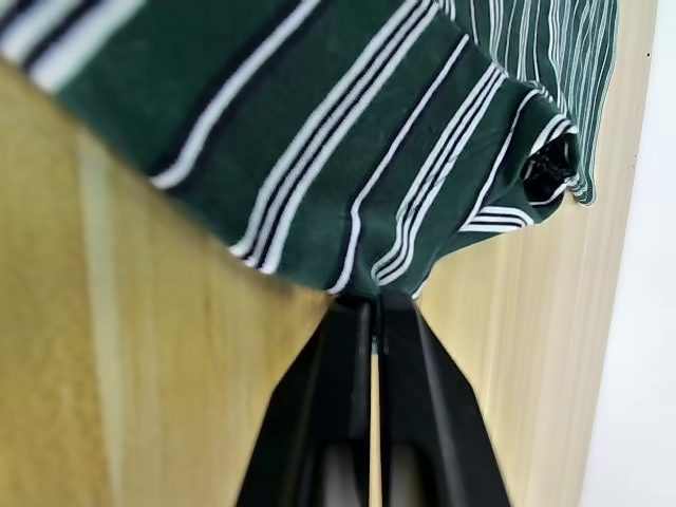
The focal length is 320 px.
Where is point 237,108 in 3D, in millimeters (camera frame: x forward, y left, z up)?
(76, 25, 38)

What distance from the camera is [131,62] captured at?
63mm

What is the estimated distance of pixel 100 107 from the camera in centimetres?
6.2

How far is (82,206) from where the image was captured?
6.7 centimetres

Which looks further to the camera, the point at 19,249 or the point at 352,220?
the point at 352,220

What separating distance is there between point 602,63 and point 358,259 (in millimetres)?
327

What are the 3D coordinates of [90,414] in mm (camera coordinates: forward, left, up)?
(72, 57, -33)

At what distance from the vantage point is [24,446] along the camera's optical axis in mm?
65

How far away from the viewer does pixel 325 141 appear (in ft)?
0.300

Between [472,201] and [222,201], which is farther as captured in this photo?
[472,201]

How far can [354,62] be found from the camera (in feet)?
0.303

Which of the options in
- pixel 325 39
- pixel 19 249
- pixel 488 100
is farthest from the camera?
pixel 488 100

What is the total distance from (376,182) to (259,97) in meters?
0.043

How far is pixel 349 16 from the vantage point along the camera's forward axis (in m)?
0.088

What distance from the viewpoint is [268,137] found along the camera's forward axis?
0.082m

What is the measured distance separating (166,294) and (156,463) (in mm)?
45

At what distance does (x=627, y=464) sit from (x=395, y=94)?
78.5cm
